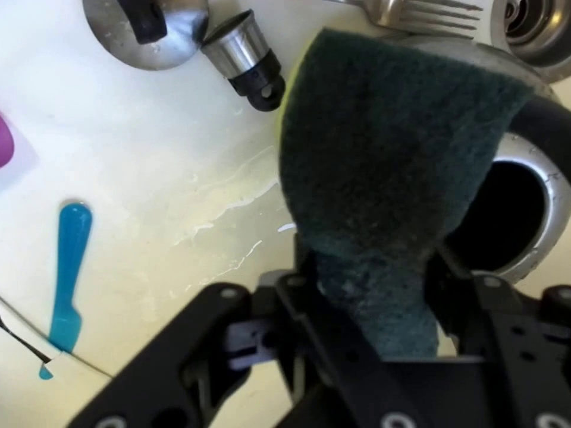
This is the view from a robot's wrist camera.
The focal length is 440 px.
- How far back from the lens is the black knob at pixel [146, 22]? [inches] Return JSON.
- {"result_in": 10}
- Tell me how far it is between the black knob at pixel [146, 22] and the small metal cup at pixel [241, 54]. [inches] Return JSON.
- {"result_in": 2}
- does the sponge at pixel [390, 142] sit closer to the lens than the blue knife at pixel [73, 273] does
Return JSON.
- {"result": true}
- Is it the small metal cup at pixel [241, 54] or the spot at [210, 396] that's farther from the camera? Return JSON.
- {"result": "small metal cup at pixel [241, 54]"}
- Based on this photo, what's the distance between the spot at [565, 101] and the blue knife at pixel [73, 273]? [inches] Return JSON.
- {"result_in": 17}
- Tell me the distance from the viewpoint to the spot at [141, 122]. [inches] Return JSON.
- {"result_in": 12}
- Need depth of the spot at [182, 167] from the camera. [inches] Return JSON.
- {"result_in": 13}
